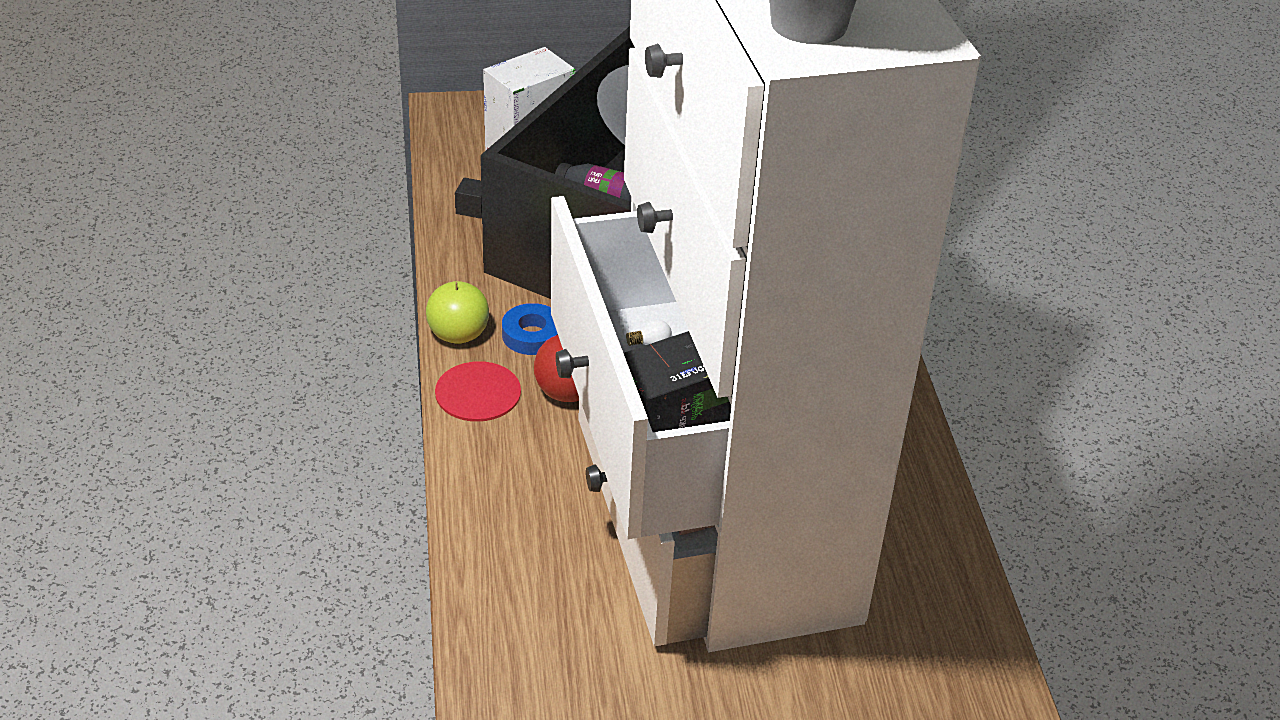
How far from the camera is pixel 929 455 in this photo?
71.16 inches

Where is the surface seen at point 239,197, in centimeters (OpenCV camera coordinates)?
(-87.1, -35.3, 363.9)

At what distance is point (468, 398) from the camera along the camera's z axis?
183.9 centimetres

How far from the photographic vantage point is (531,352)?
190.1 centimetres

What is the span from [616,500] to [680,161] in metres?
0.313

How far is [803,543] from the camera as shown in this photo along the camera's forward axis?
1.521 m

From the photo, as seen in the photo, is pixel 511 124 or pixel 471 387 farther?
pixel 511 124

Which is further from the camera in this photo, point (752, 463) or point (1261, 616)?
point (1261, 616)

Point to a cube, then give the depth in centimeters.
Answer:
(469,198), 207.7 centimeters

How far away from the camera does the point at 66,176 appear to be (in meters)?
3.671

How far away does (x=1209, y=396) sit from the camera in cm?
328.0

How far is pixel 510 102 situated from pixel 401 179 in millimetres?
1726

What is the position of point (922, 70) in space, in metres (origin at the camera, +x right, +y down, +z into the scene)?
(0.203, -0.208, 1.204)

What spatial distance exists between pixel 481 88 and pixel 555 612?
3.246 ft

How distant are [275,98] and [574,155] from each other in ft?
6.680

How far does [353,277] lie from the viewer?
11.312ft

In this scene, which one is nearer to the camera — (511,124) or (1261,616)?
(511,124)

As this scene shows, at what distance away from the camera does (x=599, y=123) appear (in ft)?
6.963

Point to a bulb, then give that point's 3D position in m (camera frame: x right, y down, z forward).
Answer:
(649, 333), at (0.009, -0.026, 1.649)
